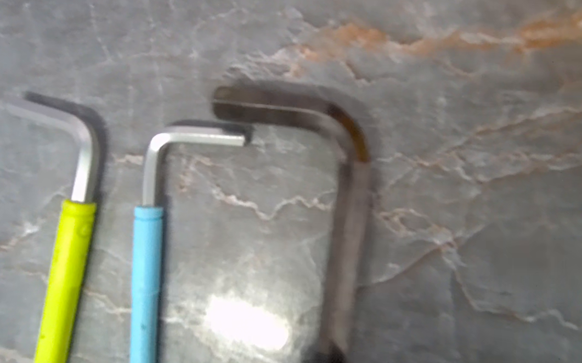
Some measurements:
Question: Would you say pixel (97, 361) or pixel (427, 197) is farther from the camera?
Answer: Pixel (97, 361)

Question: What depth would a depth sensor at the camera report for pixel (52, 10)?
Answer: 11.4 cm

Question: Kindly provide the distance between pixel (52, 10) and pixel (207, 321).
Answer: 9.4 cm

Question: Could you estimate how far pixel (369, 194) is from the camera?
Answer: 9.1 cm

